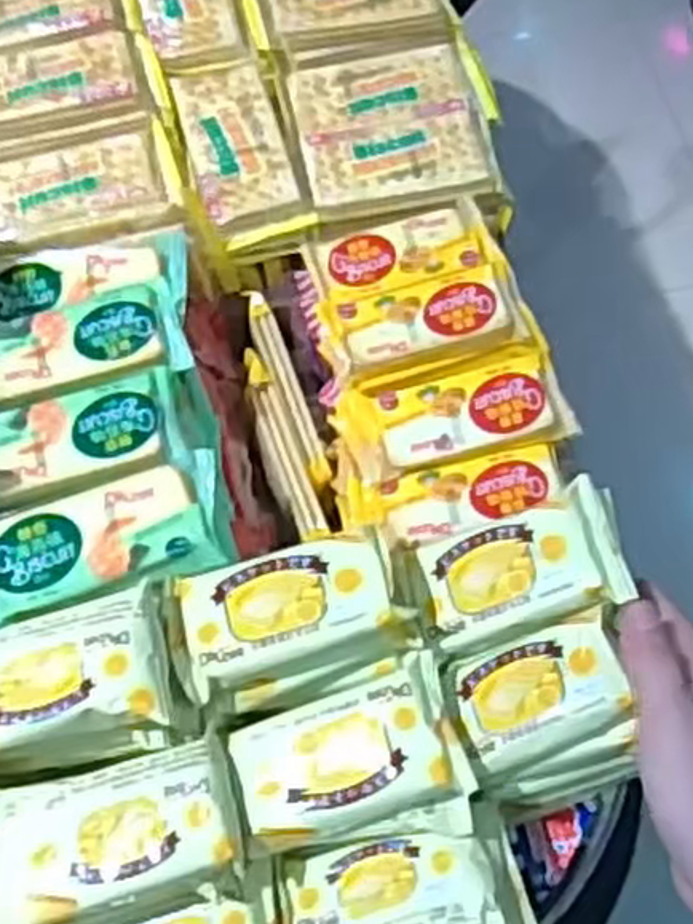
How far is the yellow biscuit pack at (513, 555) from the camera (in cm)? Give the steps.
Edge pixels: (427, 596), (618, 534)
Actual size: about 9.0 cm
Size in pixels = sqrt((618 - 427)^2 + (596 - 534)^2) = 201 px
Focal length: about 1120 px
Depth = focal length * actual size / size in pixels = 1120 * 9.0 / 201 = 50.1 cm
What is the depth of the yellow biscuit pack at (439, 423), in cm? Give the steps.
Edge pixels: (336, 442), (561, 387)
Actual size: about 11.9 cm
Size in pixels = sqrt((561 - 336)^2 + (442 - 387)^2) = 232 px
Depth = focal length * actual size / size in pixels = 1120 * 11.9 / 232 = 57.4 cm
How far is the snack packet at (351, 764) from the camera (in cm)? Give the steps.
Edge pixels: (237, 792), (451, 720)
Actual size: about 9.3 cm
Size in pixels = sqrt((451 - 237)^2 + (792 - 720)^2) = 226 px
Depth = focal length * actual size / size in pixels = 1120 * 9.3 / 226 = 46.1 cm
